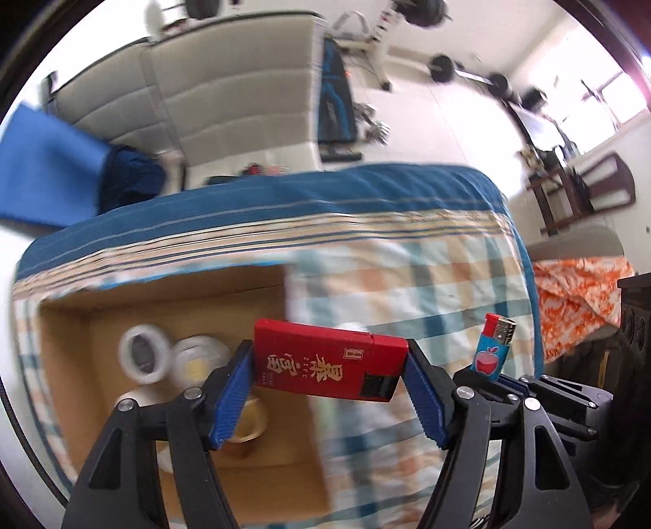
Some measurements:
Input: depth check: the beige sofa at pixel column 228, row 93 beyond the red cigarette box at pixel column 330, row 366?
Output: Yes
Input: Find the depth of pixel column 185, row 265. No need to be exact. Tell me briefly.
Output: It's roughly 28 centimeters from the lens.
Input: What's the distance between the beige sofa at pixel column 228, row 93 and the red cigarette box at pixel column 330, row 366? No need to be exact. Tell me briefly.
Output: That's roughly 63 centimeters.
